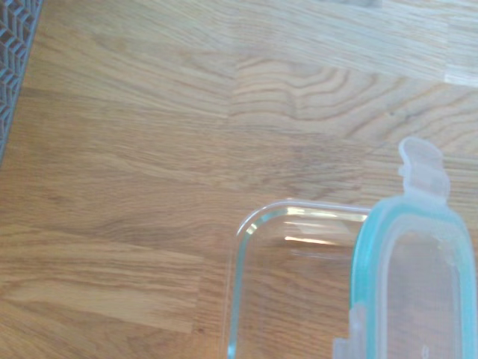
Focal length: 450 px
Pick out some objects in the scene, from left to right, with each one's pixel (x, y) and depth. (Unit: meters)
- gray woven basket: [19, 19], 0.323 m
- clear plastic container lid: [246, 331], 0.297 m
- clear glass food container: [288, 290], 0.301 m

